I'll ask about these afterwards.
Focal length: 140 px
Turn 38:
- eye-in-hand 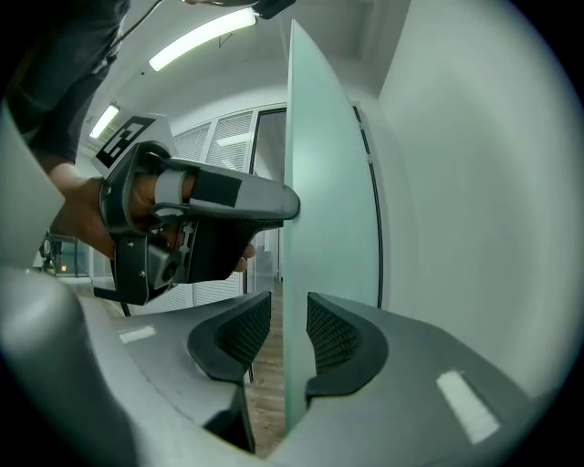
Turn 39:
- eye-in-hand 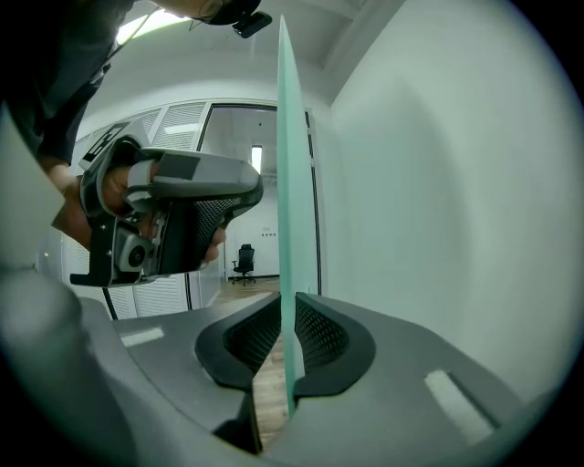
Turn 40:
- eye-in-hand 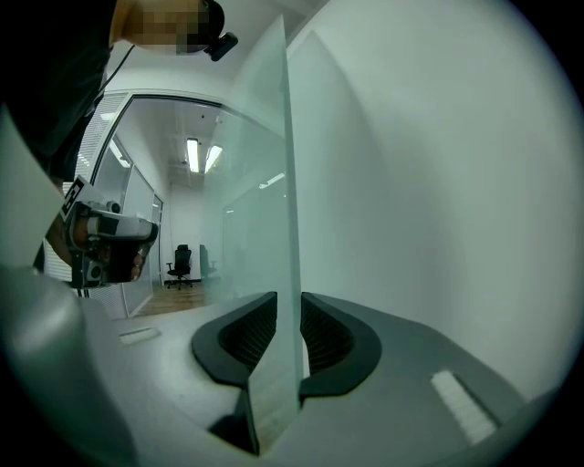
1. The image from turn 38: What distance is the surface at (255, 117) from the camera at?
I'd say 89.7 centimetres.
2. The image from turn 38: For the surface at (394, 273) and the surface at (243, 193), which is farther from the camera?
Farther: the surface at (394, 273)
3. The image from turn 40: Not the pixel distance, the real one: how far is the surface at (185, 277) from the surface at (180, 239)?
89.6 centimetres
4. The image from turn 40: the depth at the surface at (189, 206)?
The depth is 293.1 centimetres.
